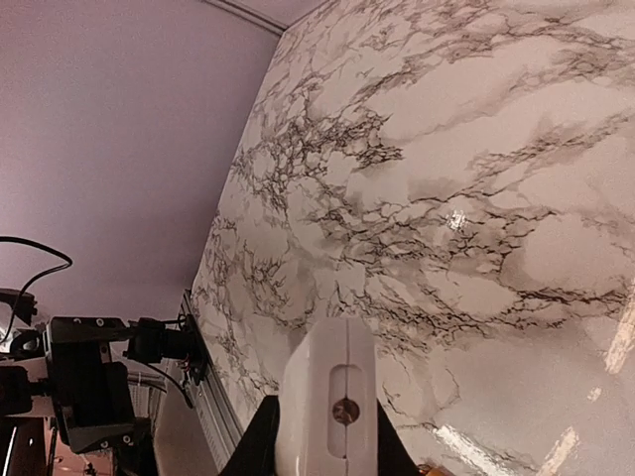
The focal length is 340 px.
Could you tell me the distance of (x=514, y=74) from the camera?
0.20 meters

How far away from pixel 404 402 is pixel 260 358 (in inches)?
9.47

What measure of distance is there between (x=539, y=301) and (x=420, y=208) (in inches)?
4.86

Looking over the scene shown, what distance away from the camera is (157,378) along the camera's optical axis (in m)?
0.85

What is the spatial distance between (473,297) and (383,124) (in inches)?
7.83

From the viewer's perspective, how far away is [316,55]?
52.5 centimetres

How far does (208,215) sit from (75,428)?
0.68 meters

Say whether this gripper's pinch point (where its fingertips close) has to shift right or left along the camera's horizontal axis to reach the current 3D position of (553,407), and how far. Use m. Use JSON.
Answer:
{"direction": "right", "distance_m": 0.129}

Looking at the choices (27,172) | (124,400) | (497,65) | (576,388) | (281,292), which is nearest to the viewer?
(576,388)

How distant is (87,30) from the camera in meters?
0.59

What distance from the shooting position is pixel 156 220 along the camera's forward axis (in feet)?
2.54

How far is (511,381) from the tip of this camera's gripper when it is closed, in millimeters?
138

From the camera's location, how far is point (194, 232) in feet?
2.69

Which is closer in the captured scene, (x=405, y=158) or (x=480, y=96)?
(x=480, y=96)

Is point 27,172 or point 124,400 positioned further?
point 27,172

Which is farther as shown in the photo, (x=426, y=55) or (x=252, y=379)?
(x=252, y=379)

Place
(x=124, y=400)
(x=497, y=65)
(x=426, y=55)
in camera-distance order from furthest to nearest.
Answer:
(x=426, y=55)
(x=124, y=400)
(x=497, y=65)

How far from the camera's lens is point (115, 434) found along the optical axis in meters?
0.18

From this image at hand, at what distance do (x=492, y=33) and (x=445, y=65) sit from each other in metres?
0.06

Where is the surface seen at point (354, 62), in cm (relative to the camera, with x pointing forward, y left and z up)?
(40.6, -5.9, 22.5)

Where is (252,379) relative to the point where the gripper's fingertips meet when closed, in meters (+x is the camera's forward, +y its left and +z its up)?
(0.330, 0.078, -0.140)

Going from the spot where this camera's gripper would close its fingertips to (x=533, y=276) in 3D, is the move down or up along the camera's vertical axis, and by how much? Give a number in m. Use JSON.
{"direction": "up", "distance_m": 0.027}

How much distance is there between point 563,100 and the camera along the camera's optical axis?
16.8 centimetres

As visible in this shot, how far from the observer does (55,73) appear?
0.58 m

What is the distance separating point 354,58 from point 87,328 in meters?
0.43

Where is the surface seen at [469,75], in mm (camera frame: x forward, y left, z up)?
(241, -133, 132)

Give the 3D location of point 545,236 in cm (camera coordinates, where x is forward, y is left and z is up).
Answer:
(16.9, -13.9, -0.1)
